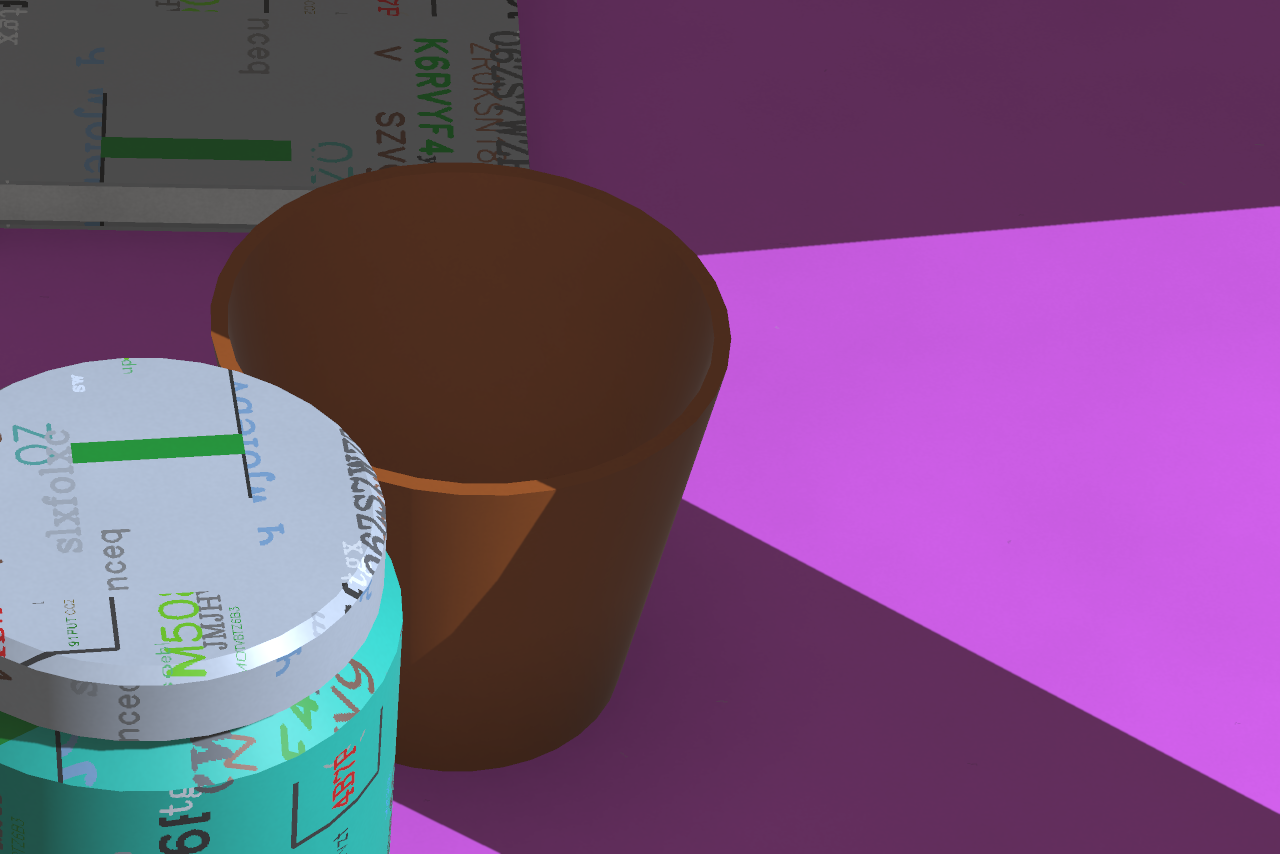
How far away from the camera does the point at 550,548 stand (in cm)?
79.3

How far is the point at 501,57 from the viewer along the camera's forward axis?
0.985 metres

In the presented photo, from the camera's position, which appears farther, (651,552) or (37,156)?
(37,156)

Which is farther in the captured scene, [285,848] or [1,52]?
[1,52]

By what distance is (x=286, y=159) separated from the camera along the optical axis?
95.2 centimetres

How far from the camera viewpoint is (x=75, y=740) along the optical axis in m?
0.661

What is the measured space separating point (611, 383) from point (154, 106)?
15.7 centimetres

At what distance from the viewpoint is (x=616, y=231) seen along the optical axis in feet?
2.758

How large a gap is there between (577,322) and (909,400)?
100 mm

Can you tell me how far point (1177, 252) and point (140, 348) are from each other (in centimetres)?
21.9

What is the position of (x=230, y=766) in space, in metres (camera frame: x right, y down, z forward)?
(-0.059, 0.049, 0.664)

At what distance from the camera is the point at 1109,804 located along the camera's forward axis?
846 mm

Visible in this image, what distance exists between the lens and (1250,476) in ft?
3.013

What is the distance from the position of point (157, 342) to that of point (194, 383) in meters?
0.228

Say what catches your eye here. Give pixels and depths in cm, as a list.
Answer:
- cup (493, 386): 86.6 cm

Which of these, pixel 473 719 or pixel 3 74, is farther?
pixel 3 74

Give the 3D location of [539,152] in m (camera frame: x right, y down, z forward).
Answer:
(-0.021, -0.058, 0.981)

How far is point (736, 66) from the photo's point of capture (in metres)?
1.009
